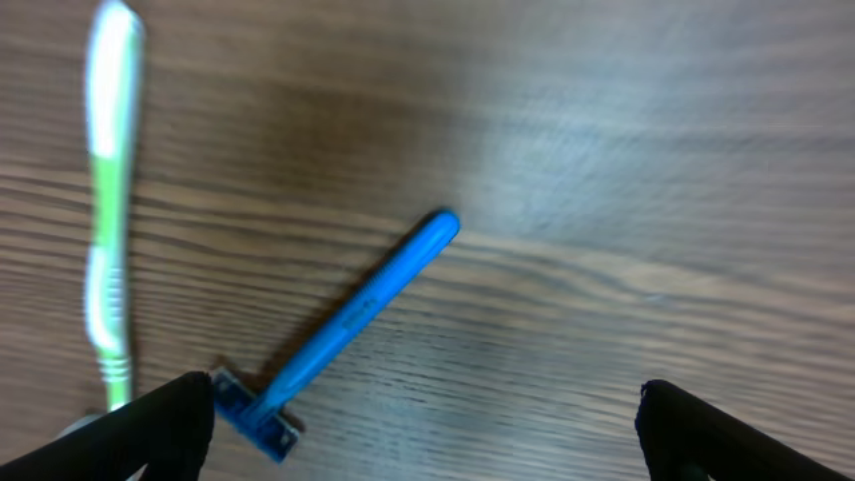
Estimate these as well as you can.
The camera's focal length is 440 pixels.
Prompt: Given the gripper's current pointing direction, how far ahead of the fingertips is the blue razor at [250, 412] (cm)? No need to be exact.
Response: Around 4 centimeters

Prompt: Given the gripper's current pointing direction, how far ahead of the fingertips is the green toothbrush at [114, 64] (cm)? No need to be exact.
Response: Around 8 centimeters

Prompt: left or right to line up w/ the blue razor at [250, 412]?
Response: Left

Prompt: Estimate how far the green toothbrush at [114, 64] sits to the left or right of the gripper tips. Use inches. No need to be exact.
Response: Left 4 inches

